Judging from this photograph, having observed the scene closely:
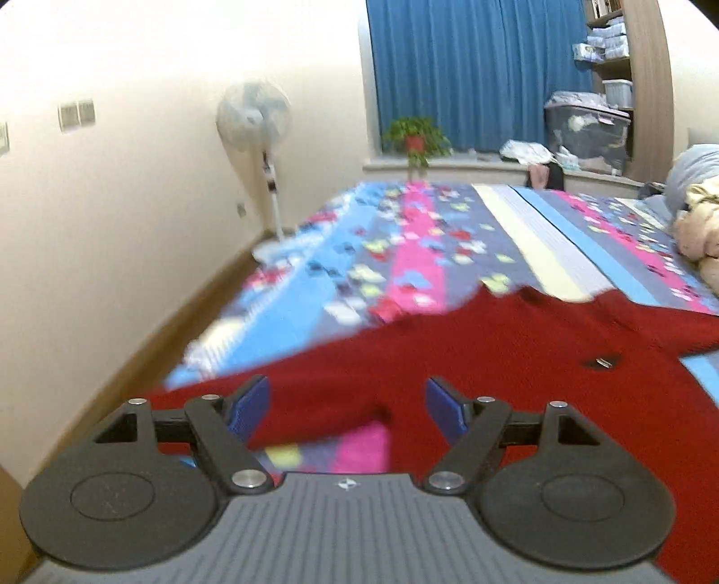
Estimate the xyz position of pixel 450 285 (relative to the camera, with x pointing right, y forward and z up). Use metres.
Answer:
(0.185, 0.596, 0.027)

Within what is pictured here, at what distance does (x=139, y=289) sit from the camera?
1212 millimetres

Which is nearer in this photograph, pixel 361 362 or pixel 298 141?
pixel 361 362

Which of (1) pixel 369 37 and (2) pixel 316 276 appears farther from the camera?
(1) pixel 369 37

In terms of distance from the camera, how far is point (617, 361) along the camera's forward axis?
332 mm

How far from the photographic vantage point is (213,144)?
160.9cm

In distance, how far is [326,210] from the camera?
1.11 m

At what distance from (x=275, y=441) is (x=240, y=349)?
185mm

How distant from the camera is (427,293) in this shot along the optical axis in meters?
0.58

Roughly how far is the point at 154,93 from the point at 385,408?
63.16 inches

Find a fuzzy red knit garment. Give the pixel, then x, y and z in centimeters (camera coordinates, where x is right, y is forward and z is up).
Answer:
(494, 360), at (18.0, 38.4, -7.4)

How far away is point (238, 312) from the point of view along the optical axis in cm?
56.0

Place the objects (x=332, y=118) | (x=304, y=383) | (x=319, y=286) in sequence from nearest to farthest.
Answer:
(x=304, y=383), (x=319, y=286), (x=332, y=118)

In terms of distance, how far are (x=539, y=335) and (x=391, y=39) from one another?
8.436 ft

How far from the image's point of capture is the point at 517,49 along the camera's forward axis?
5.761 ft

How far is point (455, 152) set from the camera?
2.22 m

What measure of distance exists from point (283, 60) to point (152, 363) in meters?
1.86

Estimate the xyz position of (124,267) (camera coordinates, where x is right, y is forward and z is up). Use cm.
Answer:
(-91.0, 112.4, 13.1)
